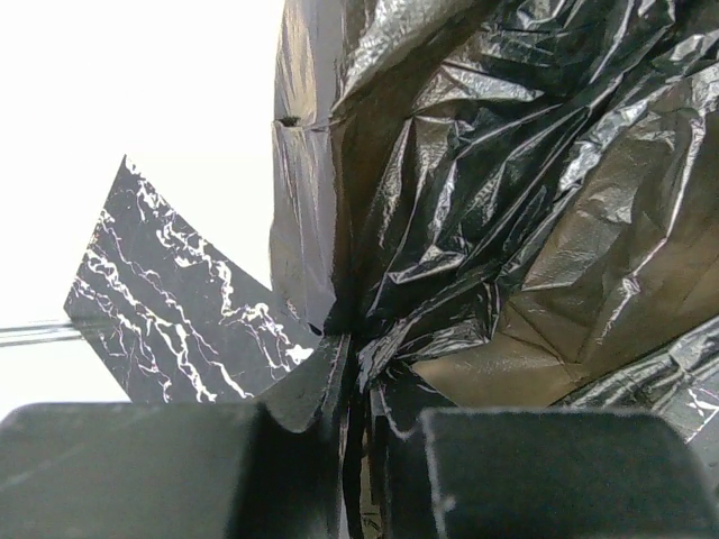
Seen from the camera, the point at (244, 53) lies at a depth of 51.5cm.
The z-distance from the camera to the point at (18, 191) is 54.9cm.
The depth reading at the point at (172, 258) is 56.8cm.
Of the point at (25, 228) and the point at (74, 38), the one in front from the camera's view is the point at (74, 38).
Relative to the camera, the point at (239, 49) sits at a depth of 51.8cm.
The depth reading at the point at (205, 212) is 54.1cm.
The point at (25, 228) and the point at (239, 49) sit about 37.4cm from each other.
